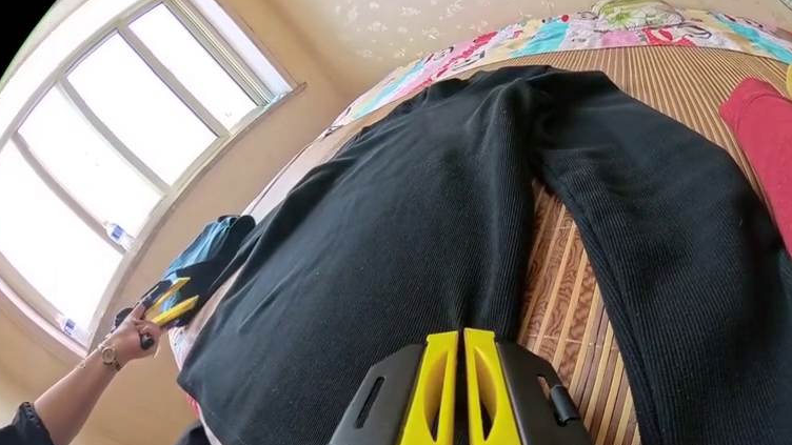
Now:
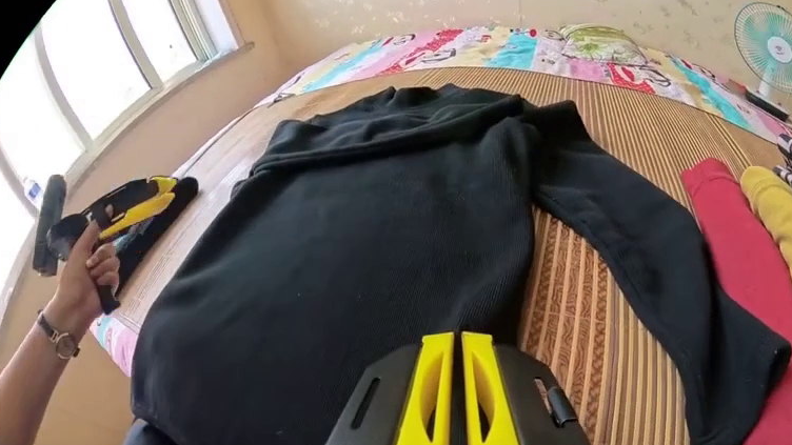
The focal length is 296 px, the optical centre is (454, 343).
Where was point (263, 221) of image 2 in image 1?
[284, 244]
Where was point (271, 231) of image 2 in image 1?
[285, 253]
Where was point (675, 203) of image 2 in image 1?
[709, 144]
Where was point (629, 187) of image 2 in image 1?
[644, 135]
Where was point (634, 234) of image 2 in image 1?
[643, 189]
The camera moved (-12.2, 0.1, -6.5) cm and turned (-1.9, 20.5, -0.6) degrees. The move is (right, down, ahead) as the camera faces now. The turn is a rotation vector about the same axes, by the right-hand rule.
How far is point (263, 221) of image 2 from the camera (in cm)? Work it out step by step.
Same point in image 1: (284, 244)
Lens distortion: too large to triangulate
Estimated depth ≈ 35.2 cm
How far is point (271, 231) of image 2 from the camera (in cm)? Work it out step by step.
Same point in image 1: (285, 253)
Lens distortion: too large to triangulate
Estimated depth ≈ 33.5 cm
